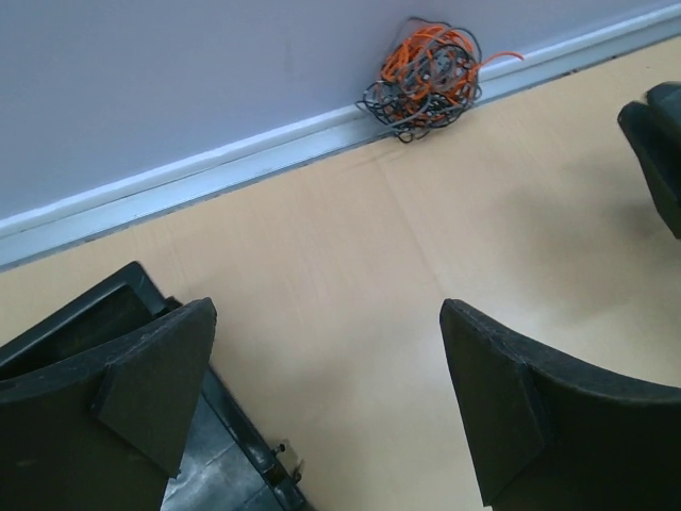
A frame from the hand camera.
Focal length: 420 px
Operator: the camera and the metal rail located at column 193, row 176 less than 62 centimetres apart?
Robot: yes
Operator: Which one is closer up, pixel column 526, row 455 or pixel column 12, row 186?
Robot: pixel column 526, row 455
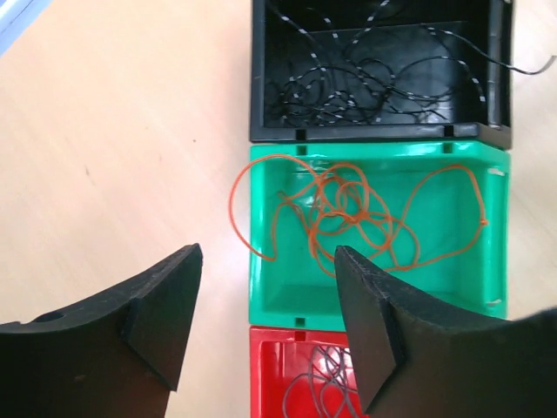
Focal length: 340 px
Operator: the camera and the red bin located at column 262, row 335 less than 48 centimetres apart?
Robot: yes
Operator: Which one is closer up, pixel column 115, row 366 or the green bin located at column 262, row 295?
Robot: pixel column 115, row 366
